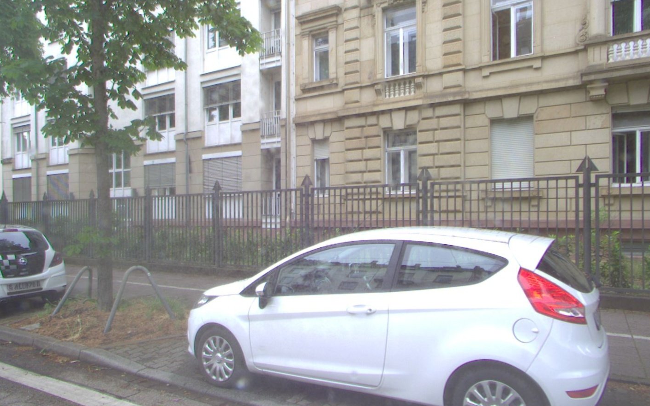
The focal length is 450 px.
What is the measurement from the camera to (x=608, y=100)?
1203 centimetres

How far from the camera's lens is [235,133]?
18.5 m

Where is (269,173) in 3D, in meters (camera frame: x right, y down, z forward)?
(-2.24, -1.14, 18.02)

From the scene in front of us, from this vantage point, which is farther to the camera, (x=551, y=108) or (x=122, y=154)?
(x=551, y=108)

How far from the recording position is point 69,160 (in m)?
24.3

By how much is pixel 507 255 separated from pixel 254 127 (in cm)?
1535

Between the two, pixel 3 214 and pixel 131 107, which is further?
pixel 3 214

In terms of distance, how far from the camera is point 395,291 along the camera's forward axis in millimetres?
4955

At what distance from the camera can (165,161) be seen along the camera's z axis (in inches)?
798

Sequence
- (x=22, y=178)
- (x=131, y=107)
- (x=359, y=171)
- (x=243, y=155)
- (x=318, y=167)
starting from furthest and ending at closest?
(x=22, y=178) → (x=243, y=155) → (x=318, y=167) → (x=359, y=171) → (x=131, y=107)

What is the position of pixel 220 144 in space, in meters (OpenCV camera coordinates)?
(-4.32, -2.30, 18.70)

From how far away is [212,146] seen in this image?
1882 cm

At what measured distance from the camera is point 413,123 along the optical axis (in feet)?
47.2

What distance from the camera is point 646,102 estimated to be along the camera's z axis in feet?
38.2

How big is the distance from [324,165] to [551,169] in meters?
7.74

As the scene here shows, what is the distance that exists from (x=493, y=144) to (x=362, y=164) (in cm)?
409

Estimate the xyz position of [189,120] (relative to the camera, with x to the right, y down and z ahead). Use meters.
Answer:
(-5.86, -3.41, 19.50)

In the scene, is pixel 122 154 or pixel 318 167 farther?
pixel 318 167

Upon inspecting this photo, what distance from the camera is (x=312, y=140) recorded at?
16560 mm

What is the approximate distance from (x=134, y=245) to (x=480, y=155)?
34.0 feet

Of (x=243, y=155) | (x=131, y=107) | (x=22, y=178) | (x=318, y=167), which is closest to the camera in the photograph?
(x=131, y=107)

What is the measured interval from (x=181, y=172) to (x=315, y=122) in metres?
7.01

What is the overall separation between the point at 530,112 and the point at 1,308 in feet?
43.5
